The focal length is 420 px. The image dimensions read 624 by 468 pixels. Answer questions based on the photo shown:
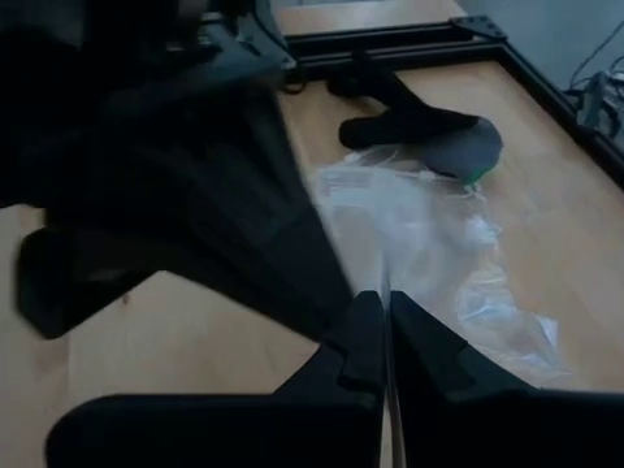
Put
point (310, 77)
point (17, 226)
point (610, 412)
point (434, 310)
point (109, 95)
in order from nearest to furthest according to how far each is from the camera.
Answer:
1. point (610, 412)
2. point (109, 95)
3. point (434, 310)
4. point (17, 226)
5. point (310, 77)

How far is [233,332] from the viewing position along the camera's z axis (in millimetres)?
311

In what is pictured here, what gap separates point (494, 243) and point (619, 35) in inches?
102.19

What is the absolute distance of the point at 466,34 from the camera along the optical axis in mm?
560

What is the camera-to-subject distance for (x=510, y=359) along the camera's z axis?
30.3 cm

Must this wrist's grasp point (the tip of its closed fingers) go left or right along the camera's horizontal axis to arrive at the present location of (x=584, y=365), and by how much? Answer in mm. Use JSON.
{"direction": "right", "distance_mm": 186}

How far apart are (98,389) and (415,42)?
0.529 metres

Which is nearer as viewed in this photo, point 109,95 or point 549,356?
point 109,95

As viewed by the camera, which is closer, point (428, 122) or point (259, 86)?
point (259, 86)

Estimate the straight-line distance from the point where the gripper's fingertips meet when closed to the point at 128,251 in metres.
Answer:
0.073

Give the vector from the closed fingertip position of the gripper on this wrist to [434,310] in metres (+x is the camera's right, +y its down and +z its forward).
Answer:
(0.079, 0.040, 0.217)

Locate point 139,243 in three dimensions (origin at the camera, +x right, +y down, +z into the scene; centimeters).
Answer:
(-4.8, 0.3, 12.2)

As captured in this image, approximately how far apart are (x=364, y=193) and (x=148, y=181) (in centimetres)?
30.4

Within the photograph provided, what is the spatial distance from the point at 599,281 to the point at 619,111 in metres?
1.839

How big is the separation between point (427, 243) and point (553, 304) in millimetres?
113

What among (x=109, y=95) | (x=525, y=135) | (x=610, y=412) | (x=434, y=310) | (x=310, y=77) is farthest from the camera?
(x=310, y=77)

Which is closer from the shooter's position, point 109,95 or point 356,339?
point 356,339

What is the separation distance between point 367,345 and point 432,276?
0.286 meters

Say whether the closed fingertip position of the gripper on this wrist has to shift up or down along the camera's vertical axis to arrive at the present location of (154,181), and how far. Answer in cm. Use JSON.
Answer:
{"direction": "up", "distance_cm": 3.2}

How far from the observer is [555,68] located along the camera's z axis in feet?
6.439

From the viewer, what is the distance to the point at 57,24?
100 mm

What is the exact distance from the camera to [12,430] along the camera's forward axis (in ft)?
0.879

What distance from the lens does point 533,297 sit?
1.101 feet

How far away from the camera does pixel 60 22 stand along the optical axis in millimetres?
101

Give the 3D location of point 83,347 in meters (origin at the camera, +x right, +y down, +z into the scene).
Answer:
(-0.158, 0.079, 0.301)

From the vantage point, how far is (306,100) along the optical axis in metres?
0.481

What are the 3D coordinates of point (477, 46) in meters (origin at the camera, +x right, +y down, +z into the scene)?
(0.218, -0.247, 0.543)
